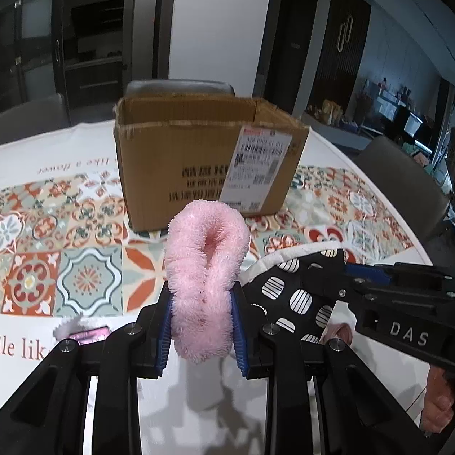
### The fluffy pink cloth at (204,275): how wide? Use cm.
roughly 3.4 centimetres

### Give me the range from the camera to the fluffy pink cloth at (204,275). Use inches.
roughly 4.3 inches

